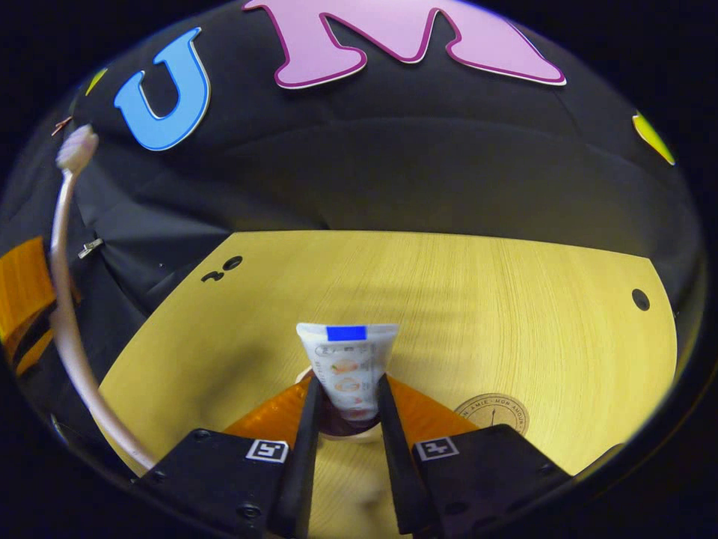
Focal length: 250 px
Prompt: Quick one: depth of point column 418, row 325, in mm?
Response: 281 millimetres

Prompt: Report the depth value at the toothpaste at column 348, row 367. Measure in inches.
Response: 4.6 inches

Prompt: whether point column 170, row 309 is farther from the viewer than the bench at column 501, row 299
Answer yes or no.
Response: Yes

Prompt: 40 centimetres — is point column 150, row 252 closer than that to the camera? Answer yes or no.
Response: No

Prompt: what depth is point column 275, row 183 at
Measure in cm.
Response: 39.3 centimetres

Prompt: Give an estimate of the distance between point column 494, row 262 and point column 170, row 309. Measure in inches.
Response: 25.6 inches

